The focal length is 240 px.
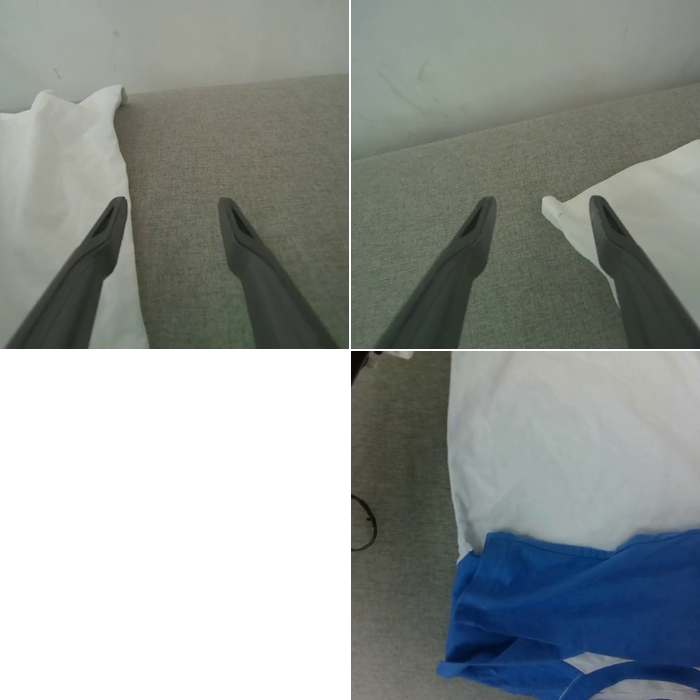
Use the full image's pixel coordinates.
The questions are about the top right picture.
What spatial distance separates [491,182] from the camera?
0.204m

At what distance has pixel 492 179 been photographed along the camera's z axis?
20.6cm

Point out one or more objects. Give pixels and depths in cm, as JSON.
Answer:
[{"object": "pale wall", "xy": [485, 62], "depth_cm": 23.1}]

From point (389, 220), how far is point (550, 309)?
0.461 feet

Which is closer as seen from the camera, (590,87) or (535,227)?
(535,227)

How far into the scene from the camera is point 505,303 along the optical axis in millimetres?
155

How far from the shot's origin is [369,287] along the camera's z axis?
0.174 meters

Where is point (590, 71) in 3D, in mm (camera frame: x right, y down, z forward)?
(71, -113, 254)

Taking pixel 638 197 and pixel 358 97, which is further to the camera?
pixel 358 97

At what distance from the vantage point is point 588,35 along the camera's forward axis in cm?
21.7

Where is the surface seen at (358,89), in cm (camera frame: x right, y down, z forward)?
(-16.2, -8.3, 24.3)

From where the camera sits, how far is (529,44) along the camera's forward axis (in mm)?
221

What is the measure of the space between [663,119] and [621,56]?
8.4 centimetres

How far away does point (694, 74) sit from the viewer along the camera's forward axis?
0.271 metres

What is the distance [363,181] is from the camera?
22.7 cm

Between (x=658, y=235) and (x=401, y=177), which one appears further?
(x=401, y=177)

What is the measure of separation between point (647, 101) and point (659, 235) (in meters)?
0.141

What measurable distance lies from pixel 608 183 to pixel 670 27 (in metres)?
0.181
